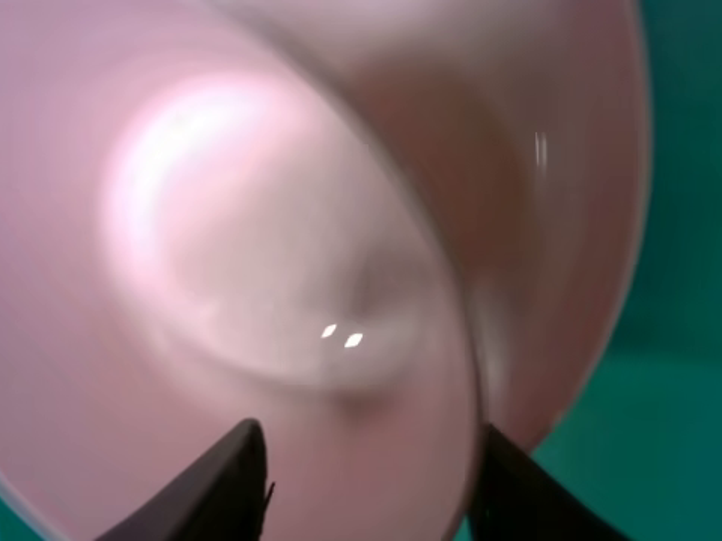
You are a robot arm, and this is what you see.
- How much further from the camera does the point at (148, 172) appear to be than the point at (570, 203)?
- 2.4 centimeters.
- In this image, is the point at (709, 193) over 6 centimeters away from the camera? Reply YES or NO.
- YES.
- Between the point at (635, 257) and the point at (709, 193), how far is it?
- 1.8 centimeters.
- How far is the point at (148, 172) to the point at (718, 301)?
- 13.2 centimeters.
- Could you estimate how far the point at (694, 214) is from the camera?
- 9.4 centimeters.
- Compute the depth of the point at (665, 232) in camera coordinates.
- 9.7 centimeters.
